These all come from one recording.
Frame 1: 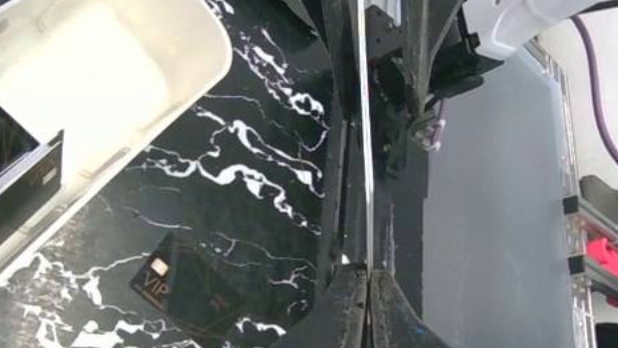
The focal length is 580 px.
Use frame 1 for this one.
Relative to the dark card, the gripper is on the right.
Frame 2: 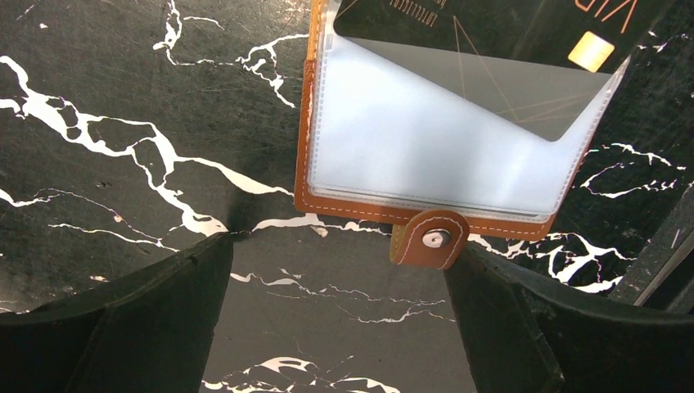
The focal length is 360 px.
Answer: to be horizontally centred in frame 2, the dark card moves left.
